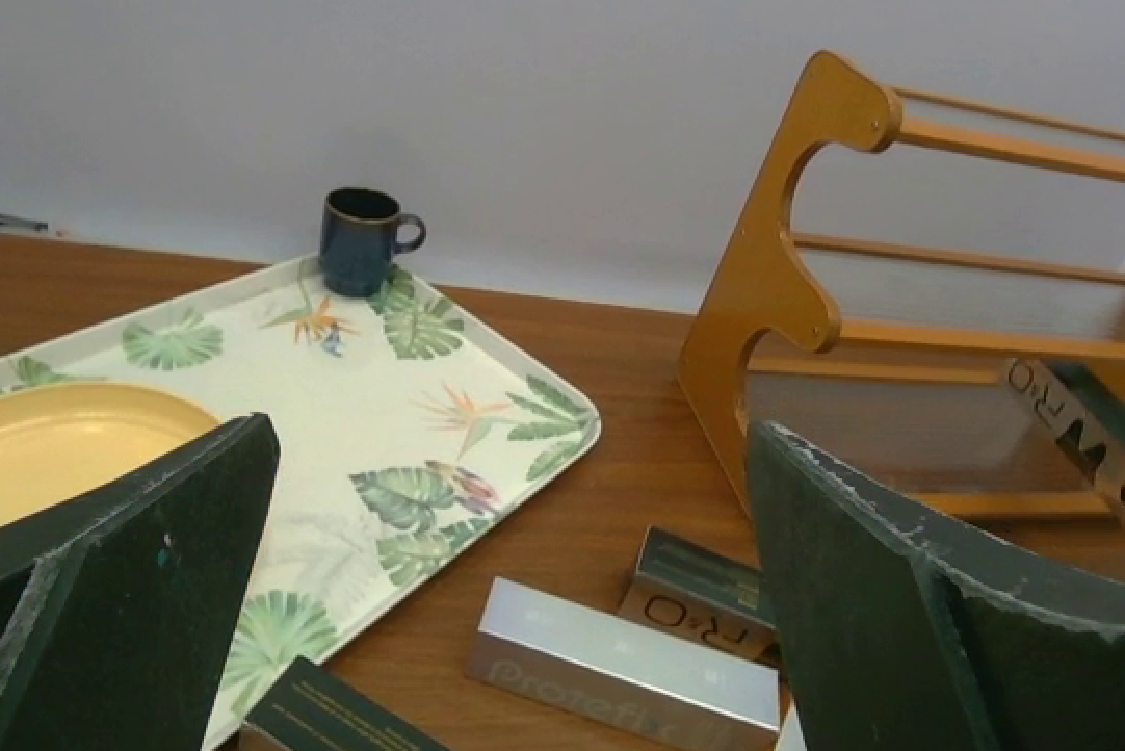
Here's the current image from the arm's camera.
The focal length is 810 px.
The span of the silver-grey box from edge to edge is 5.3 cm.
At its longest, the silver-grey box measures roughly 16.5 cm.
The silver-grey box has a depth from the camera of 43.0 cm.
